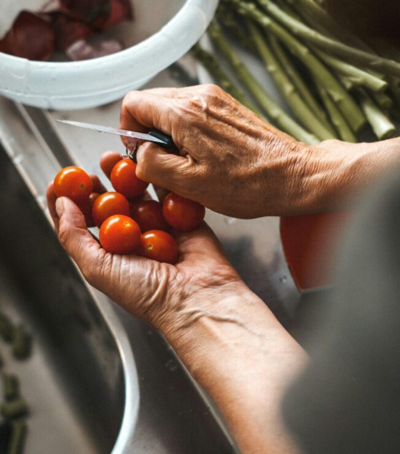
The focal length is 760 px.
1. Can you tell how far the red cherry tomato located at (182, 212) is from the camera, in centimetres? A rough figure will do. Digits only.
54
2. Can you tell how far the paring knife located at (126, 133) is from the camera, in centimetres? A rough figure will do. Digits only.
53
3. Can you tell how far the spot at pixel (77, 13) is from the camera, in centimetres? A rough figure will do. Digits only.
64
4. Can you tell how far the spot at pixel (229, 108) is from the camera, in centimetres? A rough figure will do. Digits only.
53
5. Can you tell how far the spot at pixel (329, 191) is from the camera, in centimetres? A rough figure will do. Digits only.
52
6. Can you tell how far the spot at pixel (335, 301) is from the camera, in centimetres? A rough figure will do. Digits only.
35
